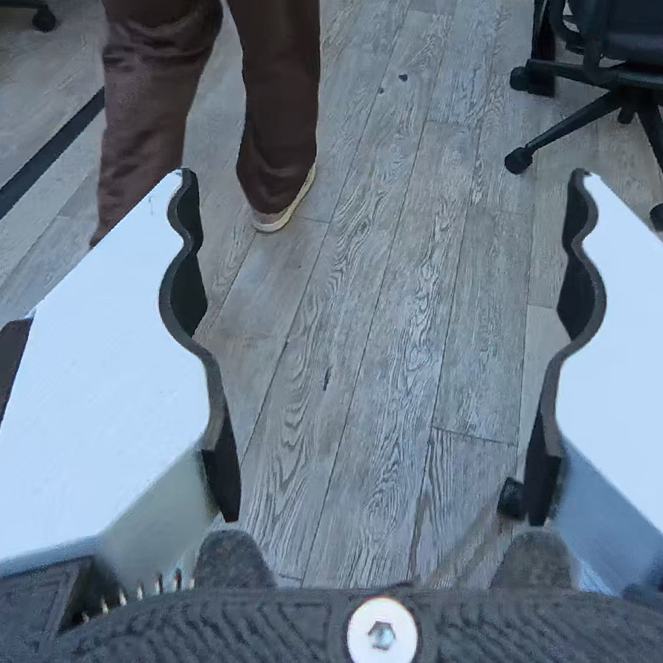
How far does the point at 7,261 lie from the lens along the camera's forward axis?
1.452 m

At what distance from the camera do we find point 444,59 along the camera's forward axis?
5.962ft

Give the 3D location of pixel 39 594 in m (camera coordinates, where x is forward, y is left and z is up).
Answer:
(0.064, 0.027, -0.023)

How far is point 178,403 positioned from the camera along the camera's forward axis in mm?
79

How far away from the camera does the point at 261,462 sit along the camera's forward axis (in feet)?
3.902

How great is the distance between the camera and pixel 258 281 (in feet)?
4.581

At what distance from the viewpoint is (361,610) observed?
0.188ft

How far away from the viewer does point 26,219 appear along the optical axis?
1.515m

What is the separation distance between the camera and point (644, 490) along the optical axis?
6.7 centimetres

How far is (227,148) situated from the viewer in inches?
64.12
